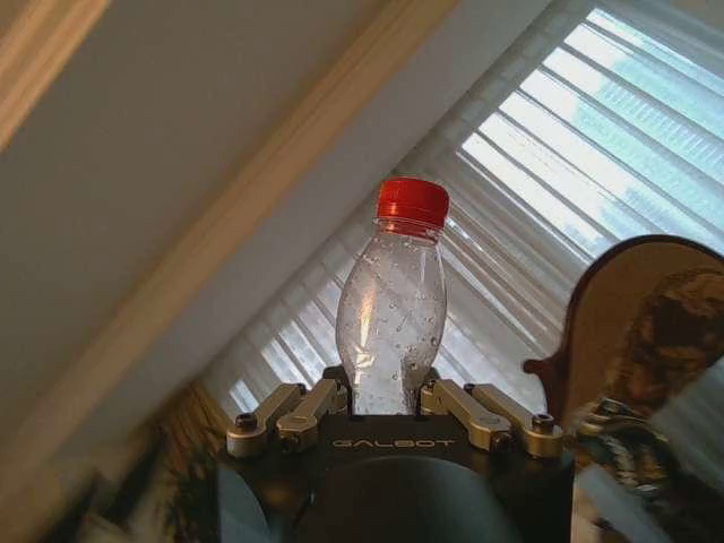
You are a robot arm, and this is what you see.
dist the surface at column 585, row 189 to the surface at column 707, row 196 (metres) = 0.57
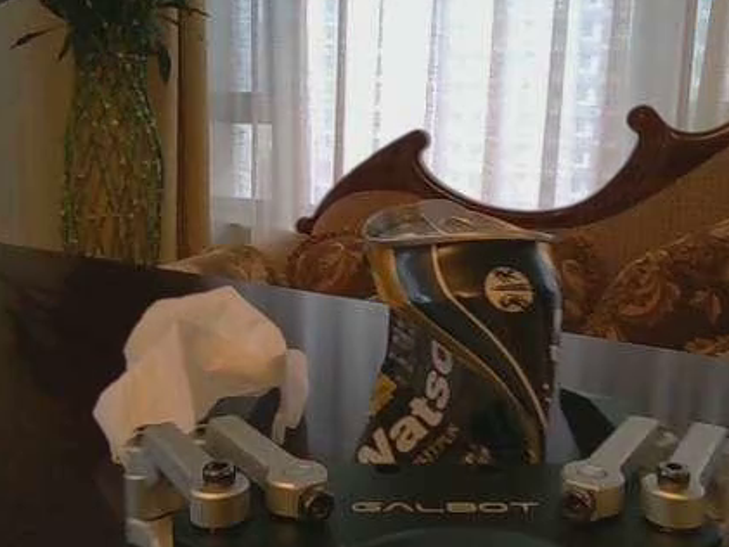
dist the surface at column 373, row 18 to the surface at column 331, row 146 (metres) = 0.48
